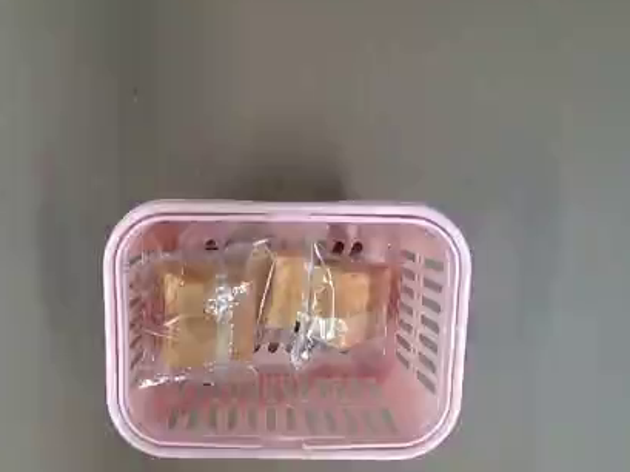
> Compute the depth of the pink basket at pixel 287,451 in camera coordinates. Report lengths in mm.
The pink basket at pixel 287,451 sits about 457 mm away.
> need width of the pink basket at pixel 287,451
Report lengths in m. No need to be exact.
Approximately 0.27 m.
